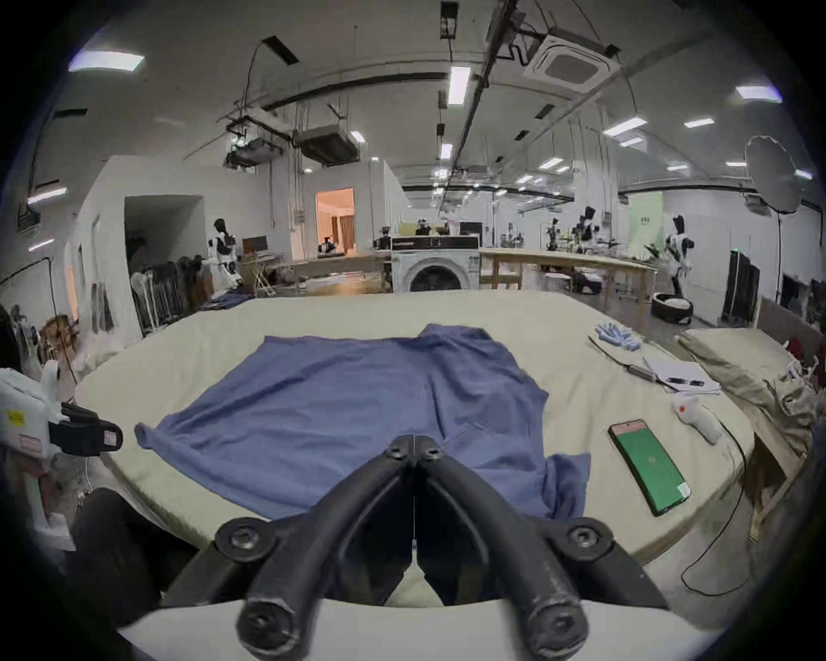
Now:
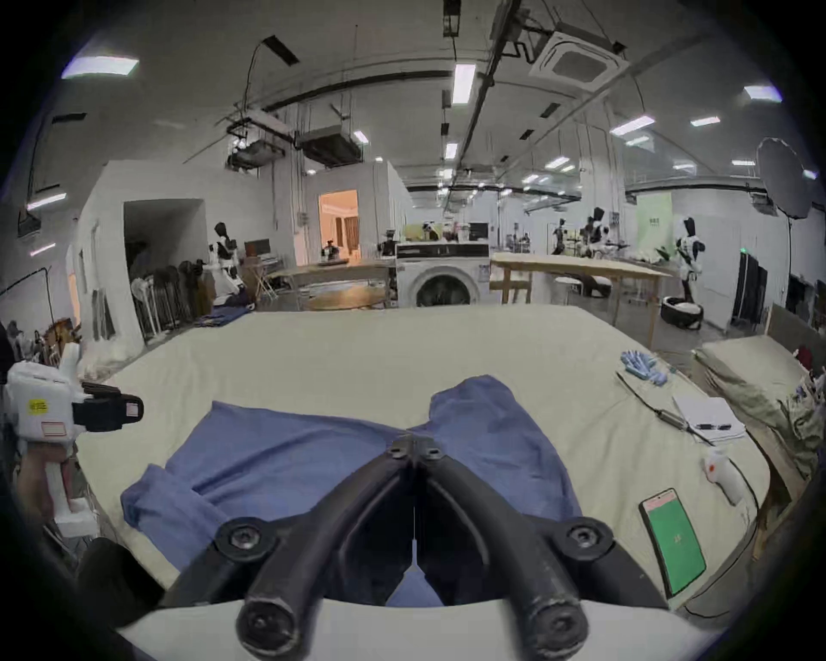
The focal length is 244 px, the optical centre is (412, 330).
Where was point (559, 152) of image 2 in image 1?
[553, 153]
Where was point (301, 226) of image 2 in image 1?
[298, 223]
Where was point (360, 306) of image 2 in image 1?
[356, 294]
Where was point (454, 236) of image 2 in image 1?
[447, 231]
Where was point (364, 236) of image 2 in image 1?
[359, 235]
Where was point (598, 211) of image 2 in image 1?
[589, 209]
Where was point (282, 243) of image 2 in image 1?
[279, 241]
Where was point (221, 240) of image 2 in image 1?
[220, 236]
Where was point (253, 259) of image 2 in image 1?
[250, 256]
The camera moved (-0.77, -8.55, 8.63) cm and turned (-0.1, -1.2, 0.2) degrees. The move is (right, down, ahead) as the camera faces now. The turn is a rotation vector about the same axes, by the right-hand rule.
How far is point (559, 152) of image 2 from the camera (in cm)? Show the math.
In image 1: (553, 153)
Lens distortion: too large to triangulate
Estimated depth ≈ 501.0 cm
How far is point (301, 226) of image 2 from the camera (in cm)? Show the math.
In image 1: (298, 223)
Lens distortion: too large to triangulate
Estimated depth ≈ 567.2 cm
